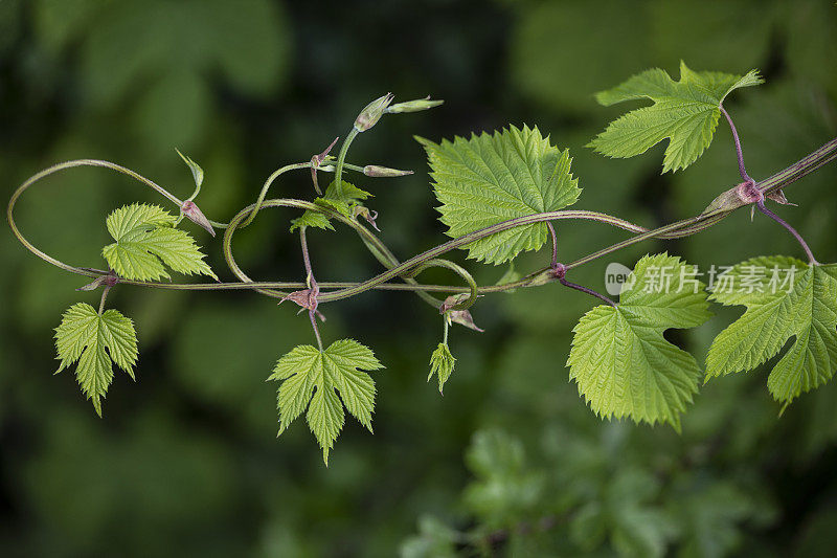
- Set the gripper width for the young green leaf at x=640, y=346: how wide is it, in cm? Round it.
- 4 cm.
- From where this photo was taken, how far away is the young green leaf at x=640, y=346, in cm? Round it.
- 27 cm.
